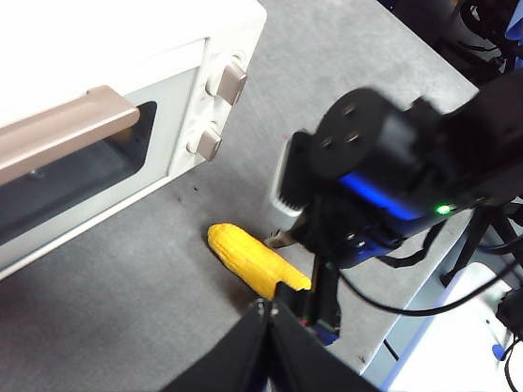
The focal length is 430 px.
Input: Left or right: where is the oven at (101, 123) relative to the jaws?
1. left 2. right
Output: 1
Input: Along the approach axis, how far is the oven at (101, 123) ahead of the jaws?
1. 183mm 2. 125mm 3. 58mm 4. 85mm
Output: 2
